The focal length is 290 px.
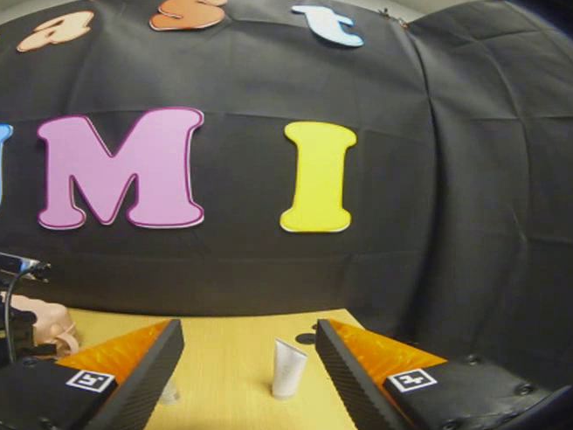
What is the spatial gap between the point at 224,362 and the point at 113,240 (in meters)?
0.361

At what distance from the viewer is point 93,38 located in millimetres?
421

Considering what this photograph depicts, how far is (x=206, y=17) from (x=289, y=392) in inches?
35.91

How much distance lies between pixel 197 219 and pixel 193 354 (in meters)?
0.315

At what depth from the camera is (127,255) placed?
504 mm

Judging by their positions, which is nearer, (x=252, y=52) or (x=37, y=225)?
(x=37, y=225)

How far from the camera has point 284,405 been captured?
0.339 metres

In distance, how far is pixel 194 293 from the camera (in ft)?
1.861

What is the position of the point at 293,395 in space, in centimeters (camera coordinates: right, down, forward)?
(2.2, 32.1, 35.0)

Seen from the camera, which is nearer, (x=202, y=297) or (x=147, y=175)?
(x=147, y=175)

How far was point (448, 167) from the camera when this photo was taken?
0.675 meters

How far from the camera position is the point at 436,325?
0.652 meters

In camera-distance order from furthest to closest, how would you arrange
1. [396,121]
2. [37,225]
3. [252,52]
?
[396,121], [252,52], [37,225]

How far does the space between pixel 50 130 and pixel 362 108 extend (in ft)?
2.432

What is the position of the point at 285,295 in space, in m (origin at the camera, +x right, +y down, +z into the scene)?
(0.001, 0.214, 0.623)

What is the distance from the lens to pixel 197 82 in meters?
0.510

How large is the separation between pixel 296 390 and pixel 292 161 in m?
0.489

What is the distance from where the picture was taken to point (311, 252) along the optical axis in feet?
2.006

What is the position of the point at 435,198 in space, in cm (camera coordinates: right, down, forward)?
(42.8, -5.4, 70.8)

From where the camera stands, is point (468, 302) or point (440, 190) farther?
point (440, 190)

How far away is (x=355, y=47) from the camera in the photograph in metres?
0.622

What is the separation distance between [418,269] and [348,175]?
37.7 centimetres

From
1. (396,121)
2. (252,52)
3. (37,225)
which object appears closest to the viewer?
(37,225)
